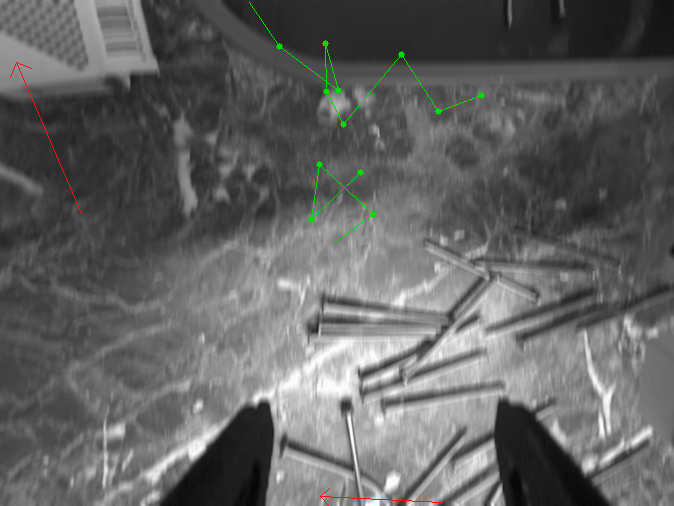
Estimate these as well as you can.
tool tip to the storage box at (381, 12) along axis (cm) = 12.8
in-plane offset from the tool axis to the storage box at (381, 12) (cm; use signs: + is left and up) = 0.2, 9.0
